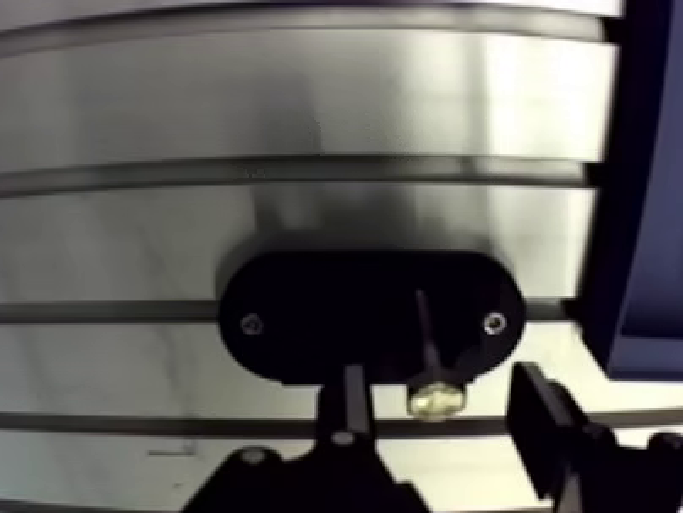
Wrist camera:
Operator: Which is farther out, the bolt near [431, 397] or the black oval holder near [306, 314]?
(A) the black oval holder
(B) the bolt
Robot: A
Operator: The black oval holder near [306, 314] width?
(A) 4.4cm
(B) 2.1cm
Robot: A
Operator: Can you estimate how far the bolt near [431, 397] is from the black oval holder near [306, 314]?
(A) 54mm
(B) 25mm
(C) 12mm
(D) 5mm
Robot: A
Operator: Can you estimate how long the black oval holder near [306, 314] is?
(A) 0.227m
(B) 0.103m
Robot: B
